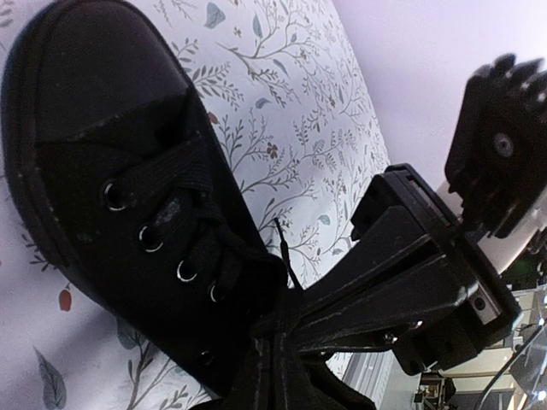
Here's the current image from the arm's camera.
Operator: The floral cloth at (272, 67) is where the shoe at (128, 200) has to end up. Which way does it move, left or right?
Robot: Right
Operator: To get to the floral cloth at (272, 67), which way along the depth axis does the shoe move, closer to the camera or farther from it?
Robot: Farther
